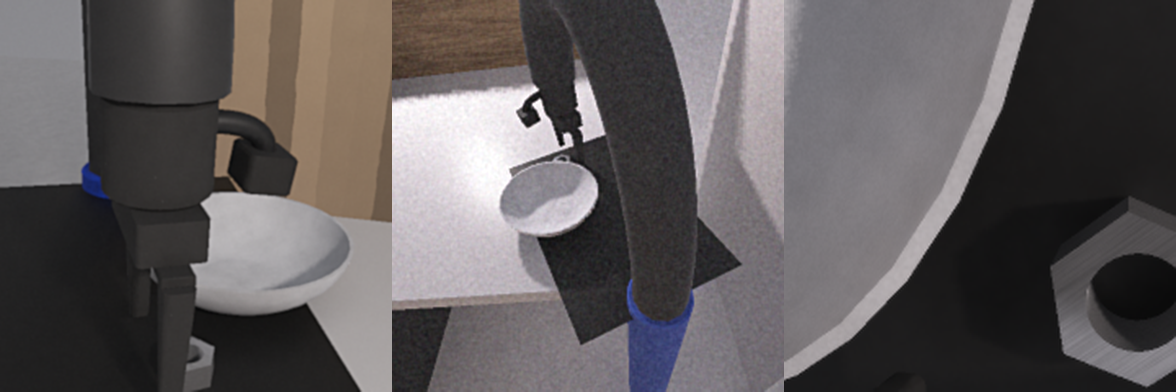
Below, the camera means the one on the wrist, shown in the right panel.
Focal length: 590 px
Prompt: Measure the nut at (1125,337) to the spot at pixel (1106,305), straight line.
Response: 12 mm

Prompt: Who is nearer to the camera, the spot at pixel (819,118) or the spot at pixel (1142,379)?
Response: the spot at pixel (1142,379)

Prompt: Depth of the nut at (1125,337) from the viewer?
Response: 119 mm

Prompt: From this vantage point, how far off is the spot at pixel (1134,305)?
Response: 128 mm

